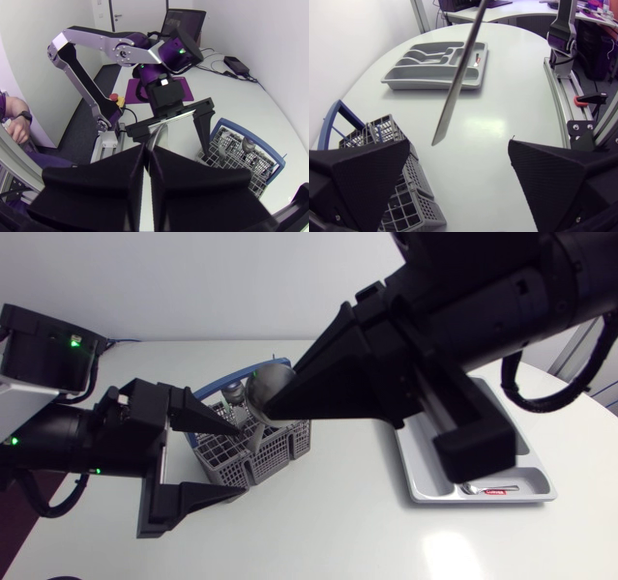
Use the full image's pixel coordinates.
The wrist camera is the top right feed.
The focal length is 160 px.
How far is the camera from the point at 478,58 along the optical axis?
572 mm

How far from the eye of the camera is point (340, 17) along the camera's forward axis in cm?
49.1

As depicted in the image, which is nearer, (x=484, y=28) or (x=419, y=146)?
(x=419, y=146)

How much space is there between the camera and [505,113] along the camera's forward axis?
389mm

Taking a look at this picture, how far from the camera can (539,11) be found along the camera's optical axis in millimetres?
940

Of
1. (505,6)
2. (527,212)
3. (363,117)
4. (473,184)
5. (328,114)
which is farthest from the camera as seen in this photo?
(505,6)

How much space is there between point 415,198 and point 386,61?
2.538 feet

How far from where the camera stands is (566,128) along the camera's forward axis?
28.3 cm

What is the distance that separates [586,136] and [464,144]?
257mm

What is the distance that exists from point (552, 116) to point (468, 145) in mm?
224

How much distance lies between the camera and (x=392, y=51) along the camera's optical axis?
0.820m

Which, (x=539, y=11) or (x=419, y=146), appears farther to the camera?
(x=539, y=11)

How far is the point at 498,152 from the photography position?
32.7 cm

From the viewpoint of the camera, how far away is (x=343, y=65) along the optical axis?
1.965ft

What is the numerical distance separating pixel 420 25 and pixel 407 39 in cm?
26.3

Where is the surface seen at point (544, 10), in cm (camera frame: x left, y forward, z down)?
(-69.9, 96.8, -87.1)

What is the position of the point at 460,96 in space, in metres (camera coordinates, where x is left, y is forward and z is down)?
(0.008, 0.455, -0.056)
